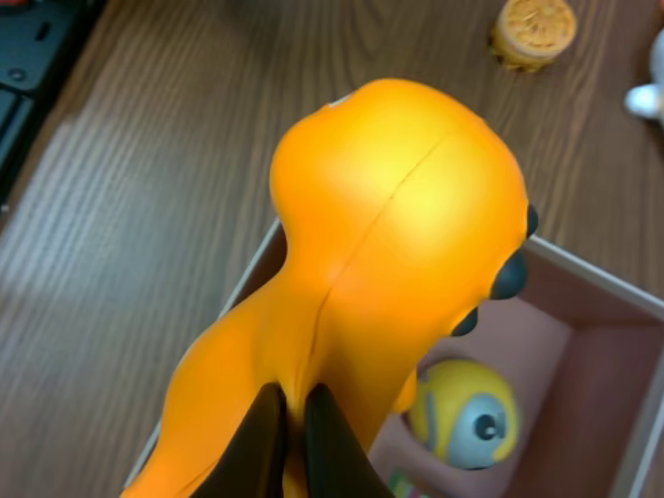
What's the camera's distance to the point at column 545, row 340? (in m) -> 0.306 meters
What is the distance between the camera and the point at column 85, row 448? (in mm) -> 266 millimeters
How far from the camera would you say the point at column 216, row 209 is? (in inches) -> 12.0 inches
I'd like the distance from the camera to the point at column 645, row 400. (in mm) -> 220 millimeters
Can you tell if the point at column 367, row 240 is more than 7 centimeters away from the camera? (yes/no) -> yes
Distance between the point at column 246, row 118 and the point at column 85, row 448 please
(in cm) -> 24.5 centimeters
